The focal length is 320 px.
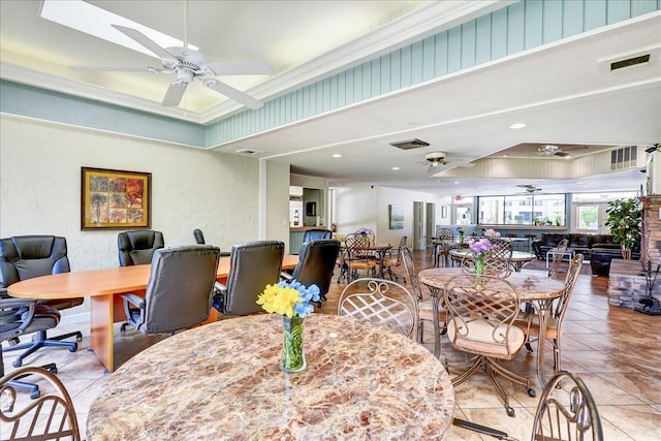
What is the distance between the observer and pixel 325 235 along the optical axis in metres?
5.02

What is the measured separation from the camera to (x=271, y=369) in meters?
1.15

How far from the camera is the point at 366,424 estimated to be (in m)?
0.84

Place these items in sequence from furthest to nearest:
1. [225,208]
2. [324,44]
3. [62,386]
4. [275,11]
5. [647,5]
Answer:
1. [225,208]
2. [324,44]
3. [275,11]
4. [647,5]
5. [62,386]

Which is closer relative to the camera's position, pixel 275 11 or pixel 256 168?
pixel 275 11

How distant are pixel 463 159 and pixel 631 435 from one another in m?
4.64

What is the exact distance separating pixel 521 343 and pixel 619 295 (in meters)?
3.80

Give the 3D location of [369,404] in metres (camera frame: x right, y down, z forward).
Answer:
(0.11, 0.54, 0.93)

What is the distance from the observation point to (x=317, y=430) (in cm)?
82

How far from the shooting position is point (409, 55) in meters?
2.52

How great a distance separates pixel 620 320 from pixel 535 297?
2854 millimetres

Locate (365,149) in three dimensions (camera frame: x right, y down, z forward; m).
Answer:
(0.54, -1.12, 4.95)

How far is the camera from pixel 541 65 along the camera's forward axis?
217 cm

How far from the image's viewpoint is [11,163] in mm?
3412

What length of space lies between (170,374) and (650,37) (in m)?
3.01

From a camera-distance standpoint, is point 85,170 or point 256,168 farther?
point 256,168

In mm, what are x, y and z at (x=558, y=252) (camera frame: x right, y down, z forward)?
(2912, 409, 4035)

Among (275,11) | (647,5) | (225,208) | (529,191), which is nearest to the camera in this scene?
(647,5)

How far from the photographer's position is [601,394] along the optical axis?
222cm

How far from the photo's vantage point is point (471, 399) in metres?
2.16

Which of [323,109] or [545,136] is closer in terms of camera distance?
[323,109]

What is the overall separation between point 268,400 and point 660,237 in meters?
6.00

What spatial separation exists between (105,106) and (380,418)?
4632 millimetres
